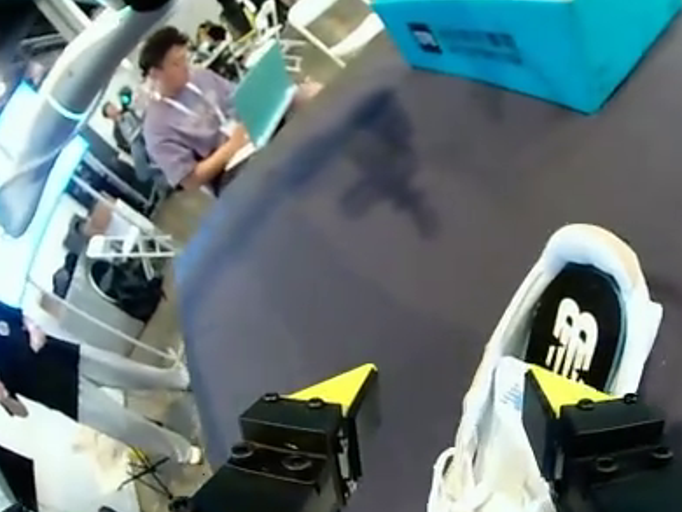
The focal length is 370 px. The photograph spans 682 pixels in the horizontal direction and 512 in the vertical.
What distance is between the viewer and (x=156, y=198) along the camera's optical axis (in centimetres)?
448.3

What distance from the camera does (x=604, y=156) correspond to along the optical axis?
268 millimetres

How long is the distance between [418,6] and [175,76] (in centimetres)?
127.4

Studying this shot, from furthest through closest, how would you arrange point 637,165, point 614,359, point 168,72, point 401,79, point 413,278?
point 168,72
point 401,79
point 413,278
point 637,165
point 614,359

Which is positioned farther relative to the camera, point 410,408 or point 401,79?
point 401,79

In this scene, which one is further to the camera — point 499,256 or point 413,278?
point 413,278

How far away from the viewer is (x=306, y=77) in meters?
3.234

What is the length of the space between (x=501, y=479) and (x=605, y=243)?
13.6 cm

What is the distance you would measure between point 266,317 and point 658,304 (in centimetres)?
44.5

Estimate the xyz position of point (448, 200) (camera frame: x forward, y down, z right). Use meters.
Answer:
(0.372, -0.059, 0.112)

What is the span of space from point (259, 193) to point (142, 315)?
2967 millimetres

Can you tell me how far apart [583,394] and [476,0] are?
376 mm

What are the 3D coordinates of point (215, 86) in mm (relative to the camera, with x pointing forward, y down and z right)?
(1503, -737, -621)

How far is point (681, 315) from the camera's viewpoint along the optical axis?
0.575ft

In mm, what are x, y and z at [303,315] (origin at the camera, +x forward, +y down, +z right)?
(441, 71, -47)

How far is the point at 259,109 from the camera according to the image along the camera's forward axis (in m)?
1.242

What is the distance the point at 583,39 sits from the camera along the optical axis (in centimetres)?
23.0

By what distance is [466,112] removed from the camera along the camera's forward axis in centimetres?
42.0

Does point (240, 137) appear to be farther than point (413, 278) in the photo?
Yes

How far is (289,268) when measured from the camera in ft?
1.659

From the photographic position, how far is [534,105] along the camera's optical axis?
0.351 m

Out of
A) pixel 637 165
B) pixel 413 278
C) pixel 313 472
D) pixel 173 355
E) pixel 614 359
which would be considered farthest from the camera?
pixel 173 355

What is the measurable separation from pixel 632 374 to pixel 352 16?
7.965 ft
